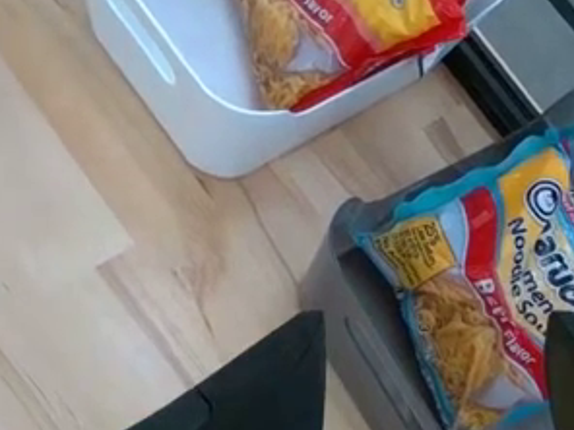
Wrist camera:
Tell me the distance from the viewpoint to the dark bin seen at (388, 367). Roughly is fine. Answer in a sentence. The dark bin seen at (388, 367) sits 25 cm from the camera.
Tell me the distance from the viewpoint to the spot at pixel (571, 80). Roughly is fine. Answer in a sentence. The spot at pixel (571, 80) sits 157 cm from the camera.
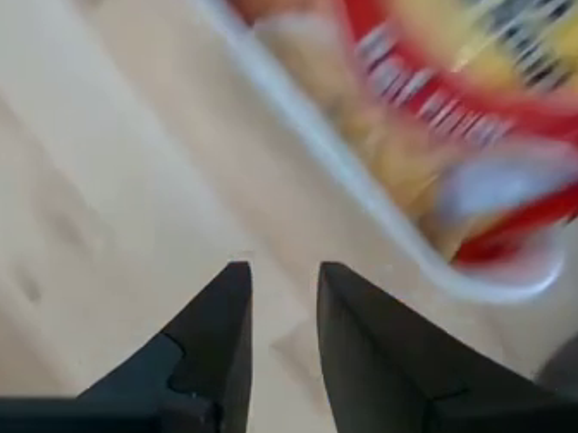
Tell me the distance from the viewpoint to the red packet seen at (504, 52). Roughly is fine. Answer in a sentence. The red packet seen at (504, 52) sits 12 cm from the camera.
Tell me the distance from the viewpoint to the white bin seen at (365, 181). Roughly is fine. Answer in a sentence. The white bin seen at (365, 181) sits 15 cm from the camera.
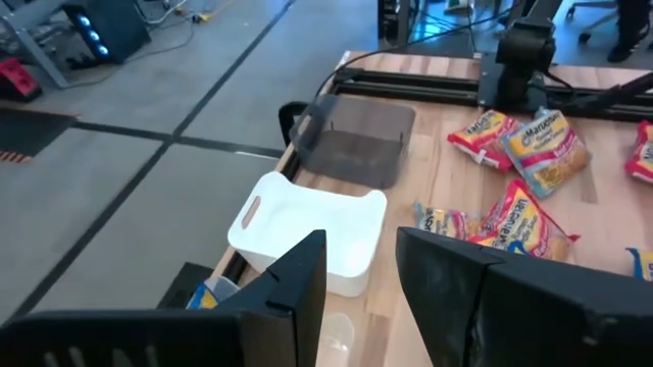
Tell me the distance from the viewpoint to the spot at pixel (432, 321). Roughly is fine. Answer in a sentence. The spot at pixel (432, 321) sits 8 cm from the camera.
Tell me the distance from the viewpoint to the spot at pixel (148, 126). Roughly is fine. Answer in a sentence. The spot at pixel (148, 126) sits 216 cm from the camera.
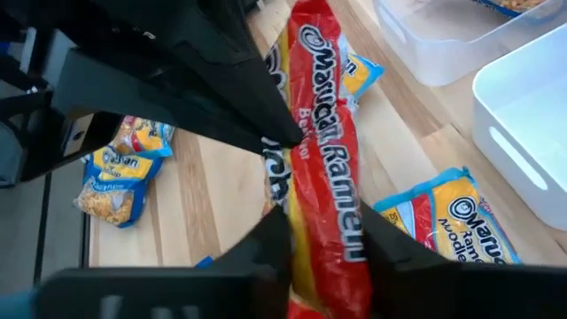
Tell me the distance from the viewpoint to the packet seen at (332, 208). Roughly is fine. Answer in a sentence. The packet seen at (332, 208) sits 8 cm from the camera.
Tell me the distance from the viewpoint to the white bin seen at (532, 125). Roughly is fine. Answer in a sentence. The white bin seen at (532, 125) sits 27 cm from the camera.
